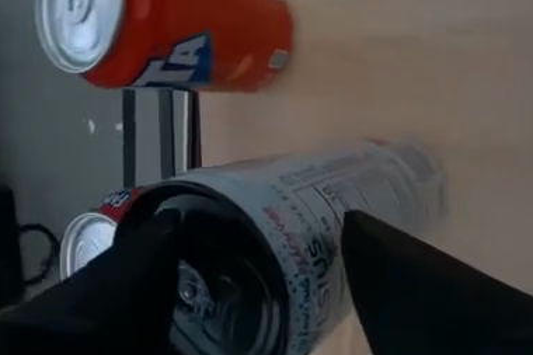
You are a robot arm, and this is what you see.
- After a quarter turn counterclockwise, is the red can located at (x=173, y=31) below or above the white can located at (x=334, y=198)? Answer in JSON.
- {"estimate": "below"}
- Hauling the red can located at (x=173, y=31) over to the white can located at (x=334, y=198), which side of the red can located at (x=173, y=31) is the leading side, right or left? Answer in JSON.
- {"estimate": "right"}
